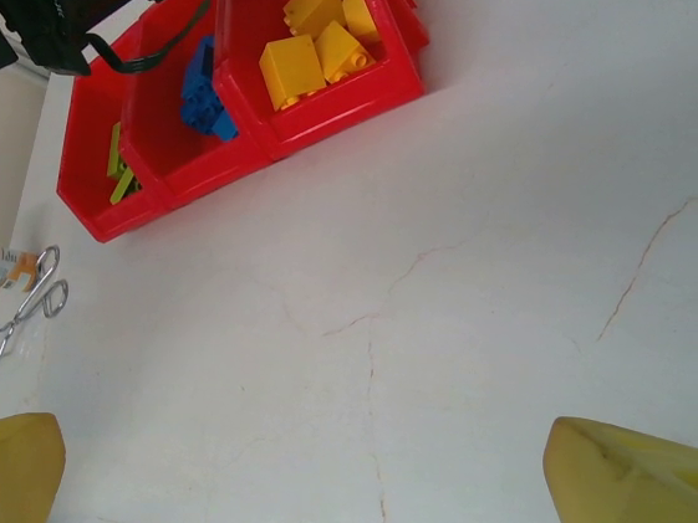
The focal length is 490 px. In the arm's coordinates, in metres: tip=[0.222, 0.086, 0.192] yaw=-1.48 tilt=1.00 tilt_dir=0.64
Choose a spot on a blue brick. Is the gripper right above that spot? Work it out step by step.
Blue brick: at (202, 97)
Going straight down, the gripper lands at: (548, 436)
Gap right in the picture ≈ -0.212 m
Gap up in the picture ≈ 0.261 m
Picture right, in the arm's axes = (cos(yaw), sin(yaw)) = (cos(-1.48), sin(-1.48)) = (0.091, -0.996)
Picture up, in the arm's axes = (-sin(yaw), cos(yaw)) = (0.996, 0.091)
Move = gap right * picture right + gap up * picture up = -0.212 * (0.091, -0.996) + 0.261 * (0.996, 0.091) = (0.241, 0.235) m
Goal = tip + move = (0.222, 0.086) + (0.241, 0.235) = (0.463, 0.321) m
Length of the move = sqrt(0.241^2 + 0.235^2) = 0.337 m
Lined up (within 0.02 m)? 0.337 >= 0.02, so no
